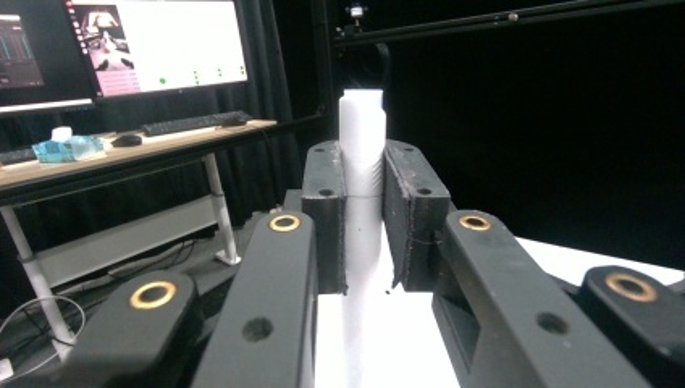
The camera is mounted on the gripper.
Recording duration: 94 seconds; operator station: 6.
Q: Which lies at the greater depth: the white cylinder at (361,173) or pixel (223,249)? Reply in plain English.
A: My answer is pixel (223,249).
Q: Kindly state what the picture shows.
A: The picture shows a dark robotic gripper grasping a white upright object, with a computer desk in the background.
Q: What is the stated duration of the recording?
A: The stated duration of the recording is 94 seconds.
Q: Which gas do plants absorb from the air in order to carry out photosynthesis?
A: Plants absorb carbon dioxide from the air for photosynthesis.
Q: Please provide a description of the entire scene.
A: A dark gripper with brass-coloured rings at its joints holds a white, roughly cylindrical object upright above a bright white surface. To the left, a desk supports monitors, a keyboard, a mouse and a tissue box. Dark curtains or panels enclose the background.
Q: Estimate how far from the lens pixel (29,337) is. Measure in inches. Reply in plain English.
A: I'd estimate 53 inches.
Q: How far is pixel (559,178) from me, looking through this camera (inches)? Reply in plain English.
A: Approximately 37 inches.
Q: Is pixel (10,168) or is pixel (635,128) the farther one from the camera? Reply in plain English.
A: Probably pixel (10,168).
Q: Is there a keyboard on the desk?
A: Yes, there is a keyboard on the desk.
